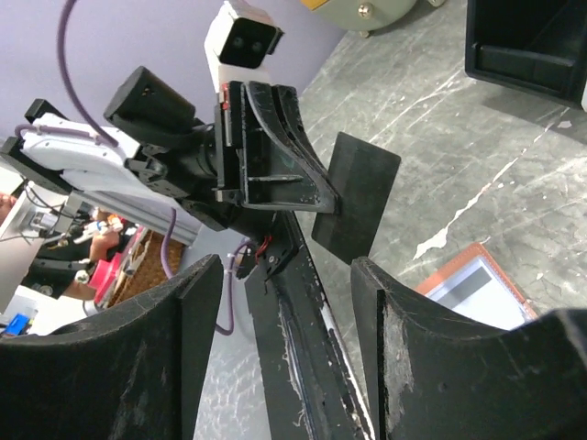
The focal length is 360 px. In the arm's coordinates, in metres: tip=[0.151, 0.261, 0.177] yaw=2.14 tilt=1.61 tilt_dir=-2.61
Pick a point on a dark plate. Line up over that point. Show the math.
Dark plate: at (356, 196)
Going straight down, the gripper lands at: (497, 359)
Error right in the image ≈ -0.011 m
Error up in the image ≈ 0.085 m
Image right, in the arm's axes = (cos(yaw), sin(yaw)) = (cos(2.14), sin(2.14)) = (-0.539, 0.842)
Image up, in the arm's axes = (-sin(yaw), cos(yaw)) = (-0.842, -0.539)
Move = error right × image right + error up × image up = -0.011 × (-0.539, 0.842) + 0.085 × (-0.842, -0.539) = (-0.066, -0.055) m
Goal = tip + move = (0.151, 0.261) + (-0.066, -0.055) = (0.085, 0.206) m
Length of the move = √((-0.066)² + (-0.055)²) = 0.086 m
Lined up before moving (within 0.02 m)? 0.086 ≥ 0.02, so no
